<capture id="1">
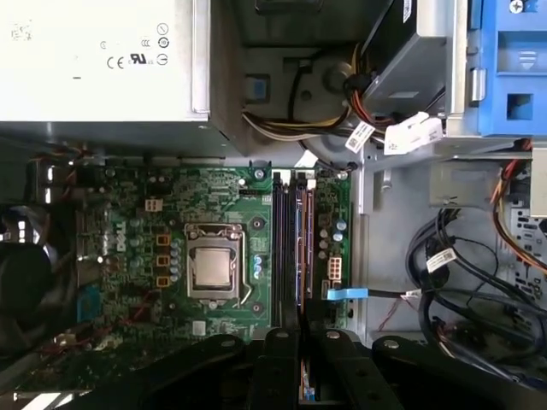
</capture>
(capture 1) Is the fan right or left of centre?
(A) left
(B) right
A
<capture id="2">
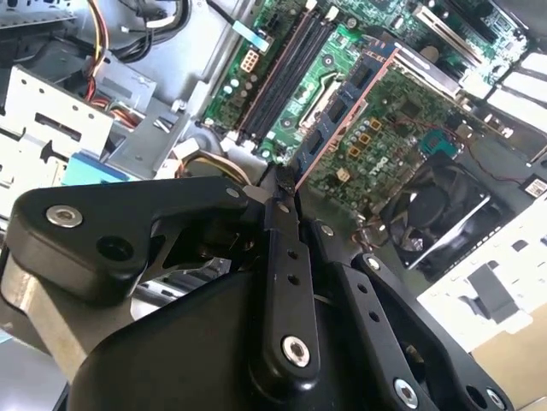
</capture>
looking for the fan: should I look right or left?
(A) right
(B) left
A
